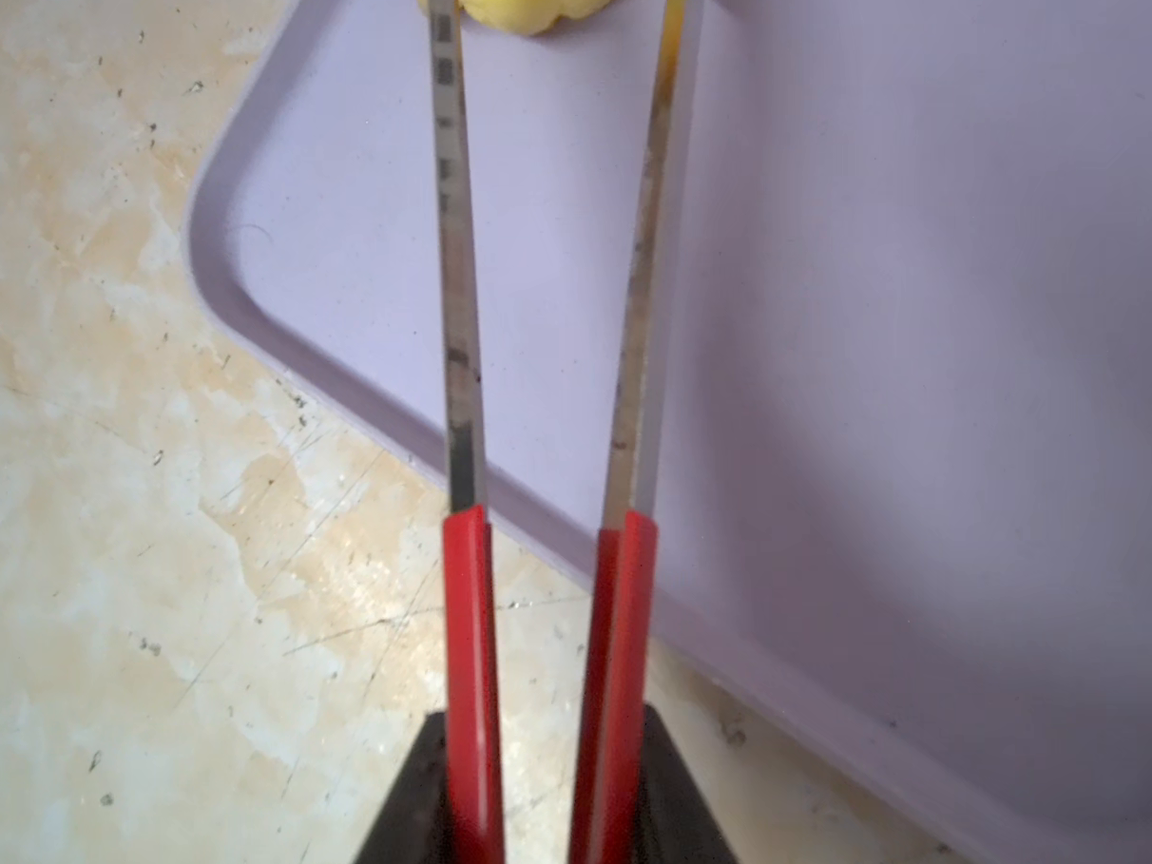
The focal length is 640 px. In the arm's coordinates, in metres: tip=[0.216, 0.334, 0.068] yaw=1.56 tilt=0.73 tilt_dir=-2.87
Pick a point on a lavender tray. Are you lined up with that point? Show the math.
Lavender tray: pixel (1000, 336)
Going straight down, the gripper lands at: (533, 763)
Gap right in the image ≈ 0.090 m
Gap up in the image ≈ 0.070 m
Image right, in the arm's axes = (cos(yaw), sin(yaw)) = (cos(1.56), sin(1.56)) = (0.011, 1.000)
Image up, in the arm's axes = (-sin(yaw), cos(yaw)) = (-1.000, 0.011)
Move = gap right × image right + gap up × image up = 0.090 × (0.011, 1.000) + 0.070 × (-1.000, 0.011) = (-0.069, 0.091) m
Goal = tip + move = (0.216, 0.334) + (-0.069, 0.091) = (0.147, 0.425) m
Length of the move = √((-0.069)² + 0.091²) = 0.114 m
Lined up (within 0.02 m)? 0.114 ≥ 0.02, so no
